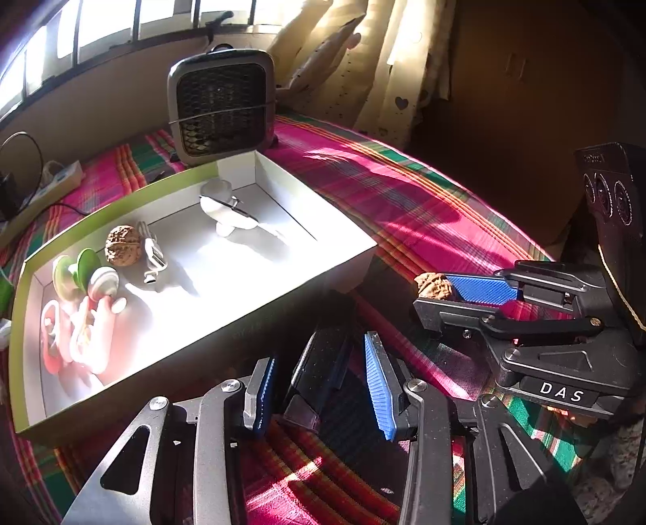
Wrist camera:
<question>What's the depth of pixel [332, 442] in this frame? (Unit: centimeters)</question>
<answer>Close to 9.8 cm.</answer>
<question>i need the depth for pixel [179, 93]
(Unit: centimeters)</question>
<answer>It's roughly 16.8 cm from the lens.</answer>
<question>how far apart pixel [332, 442] and pixel [179, 93]
(Unit: centimeters)</question>
<answer>The distance is about 30.6 cm.</answer>
<question>what is distance of pixel [326, 139] to the camera
(Unit: centimeters)</question>
<answer>The depth is 33.0 cm.</answer>
<question>Quick one: depth of pixel [332, 345]? (Unit: centimeters)</question>
<answer>Its depth is about 10.6 cm.</answer>
<question>Depth reading at pixel [143, 383]? (Unit: centimeters)</question>
<answer>Around 7.5 cm.</answer>
<question>How much distance lies between pixel [160, 227] and pixel [326, 139], point to point? (Unit: centimeters)</question>
<answer>My estimate is 26.6 cm.</answer>
